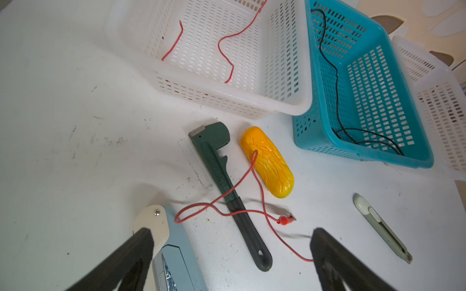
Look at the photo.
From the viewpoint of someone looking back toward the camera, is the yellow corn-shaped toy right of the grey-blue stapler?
no

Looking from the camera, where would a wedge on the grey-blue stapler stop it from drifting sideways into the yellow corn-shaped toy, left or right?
right

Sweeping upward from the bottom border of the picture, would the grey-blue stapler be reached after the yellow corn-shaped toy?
no

